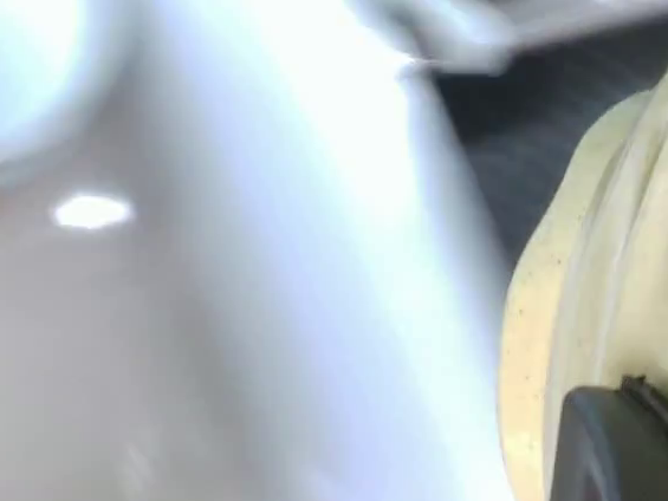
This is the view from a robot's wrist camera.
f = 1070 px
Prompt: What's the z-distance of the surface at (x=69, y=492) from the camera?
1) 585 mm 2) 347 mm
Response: 2

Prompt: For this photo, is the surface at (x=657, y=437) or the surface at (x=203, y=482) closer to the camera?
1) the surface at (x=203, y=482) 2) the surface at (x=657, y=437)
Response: 2

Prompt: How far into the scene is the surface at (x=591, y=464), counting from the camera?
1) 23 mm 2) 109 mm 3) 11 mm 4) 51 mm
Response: 2

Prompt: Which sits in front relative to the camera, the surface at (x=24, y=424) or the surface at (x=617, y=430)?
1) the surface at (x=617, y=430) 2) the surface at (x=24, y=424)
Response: 1

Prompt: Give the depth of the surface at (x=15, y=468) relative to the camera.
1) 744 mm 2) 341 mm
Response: 2

